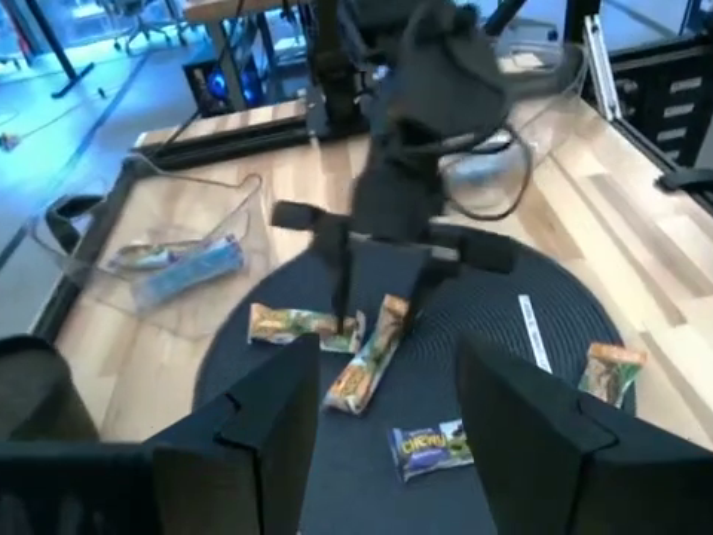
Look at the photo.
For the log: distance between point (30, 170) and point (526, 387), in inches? ~137.8 inches
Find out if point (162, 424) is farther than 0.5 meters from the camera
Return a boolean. False
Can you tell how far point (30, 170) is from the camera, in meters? ~2.870 meters
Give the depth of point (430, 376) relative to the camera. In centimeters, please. ~41.8 centimeters
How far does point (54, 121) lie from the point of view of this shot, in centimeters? ~341.8 centimeters
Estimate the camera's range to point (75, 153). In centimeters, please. ~293.1 centimeters
